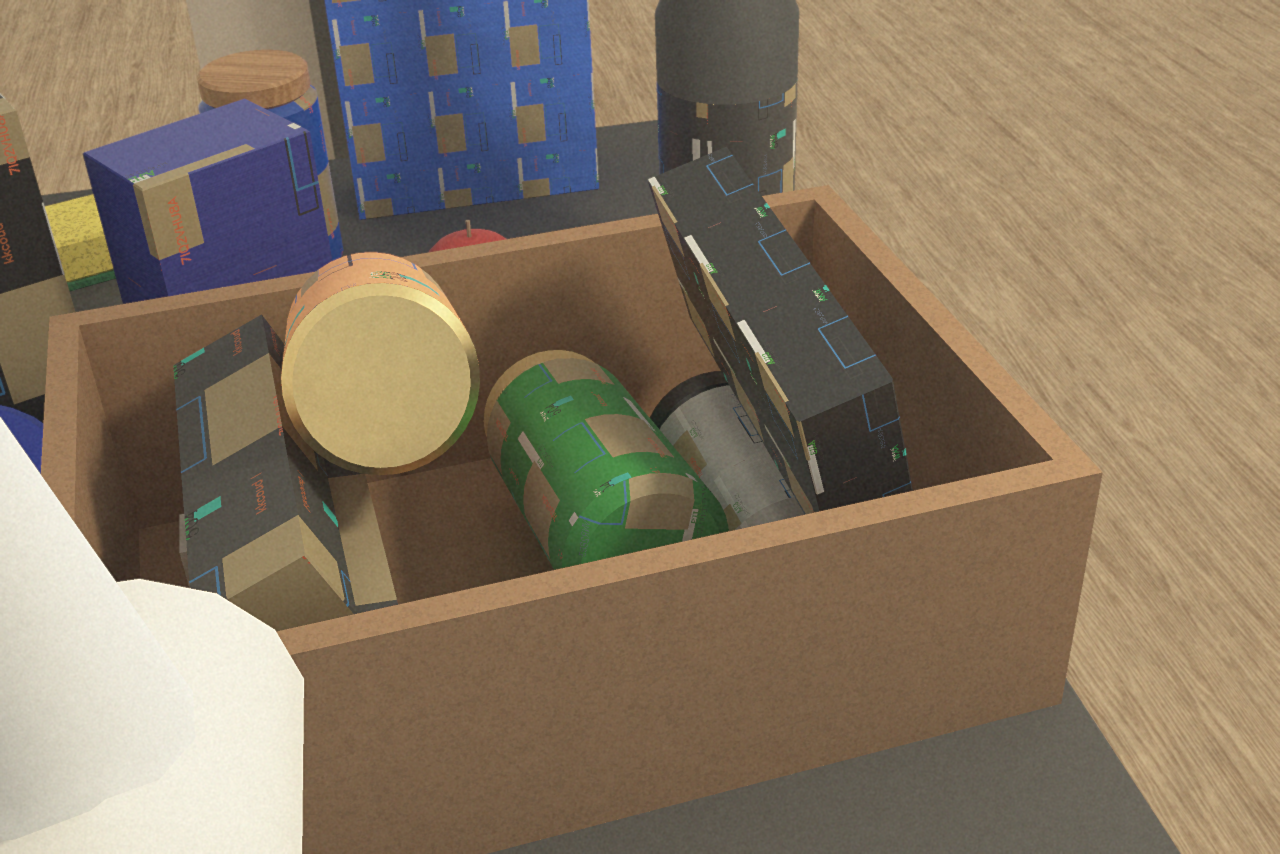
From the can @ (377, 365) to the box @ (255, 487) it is 64mm.
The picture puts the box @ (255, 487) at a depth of 552mm.
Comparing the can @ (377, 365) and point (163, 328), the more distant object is point (163, 328).
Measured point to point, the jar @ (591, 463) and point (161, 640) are 283mm apart.
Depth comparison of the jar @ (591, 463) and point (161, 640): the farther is the jar @ (591, 463).
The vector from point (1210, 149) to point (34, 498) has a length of 2850mm.
